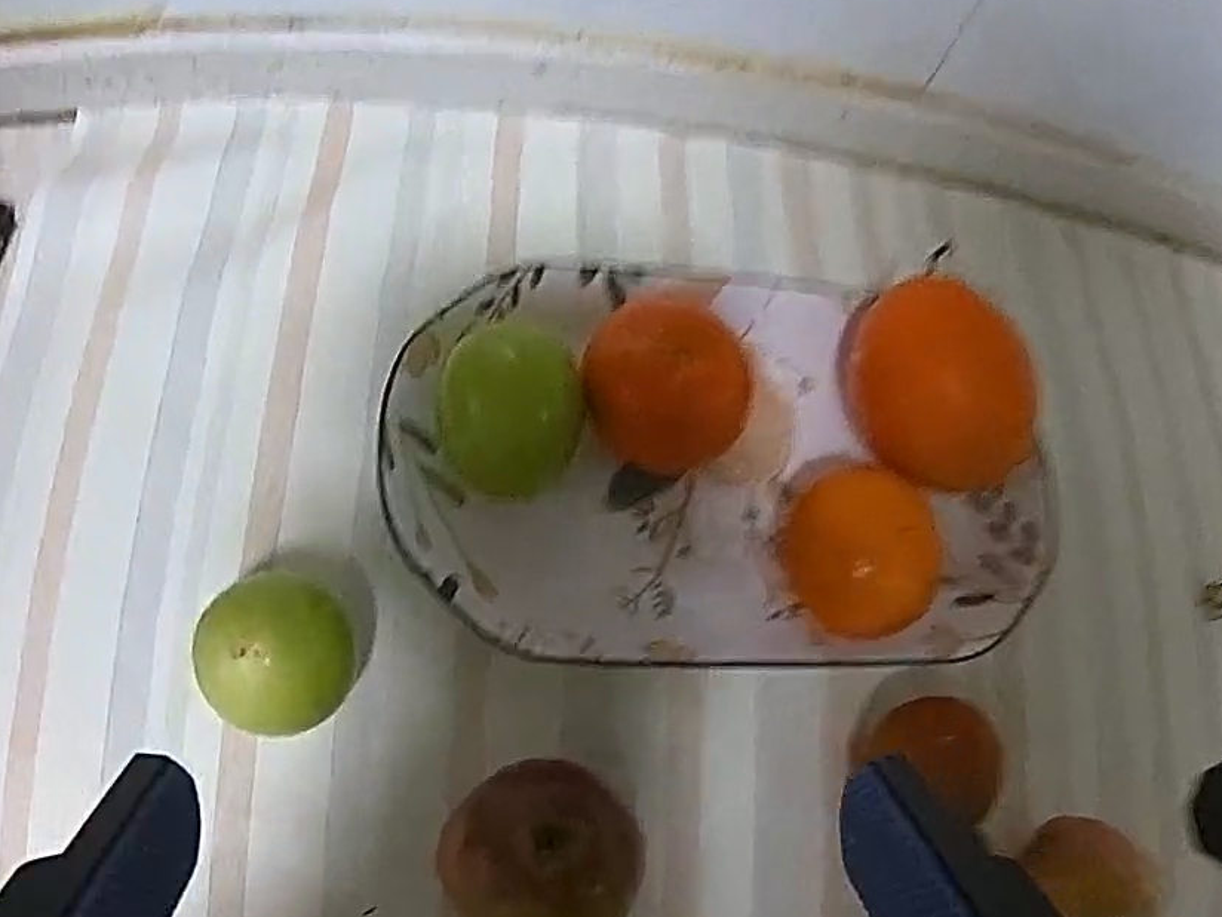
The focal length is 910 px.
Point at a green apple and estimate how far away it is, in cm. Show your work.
Location: (510, 411)
Edge pixels: (509, 316), (509, 500)
Apparent span = 500 - 316 = 184 px
Physical span: about 6.3 cm
Depth = focal length * physical span / apparent span = 910 * 6.3 / 184 = 31.2 cm
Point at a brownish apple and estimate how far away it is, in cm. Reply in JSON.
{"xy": [536, 856], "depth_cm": 25.6}
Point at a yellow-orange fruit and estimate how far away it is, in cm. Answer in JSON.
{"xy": [1089, 871], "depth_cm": 27.1}
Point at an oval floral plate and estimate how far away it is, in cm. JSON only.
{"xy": [659, 610], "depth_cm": 32.8}
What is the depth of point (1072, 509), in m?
0.374
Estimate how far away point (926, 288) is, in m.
0.318
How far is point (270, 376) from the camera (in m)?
0.356
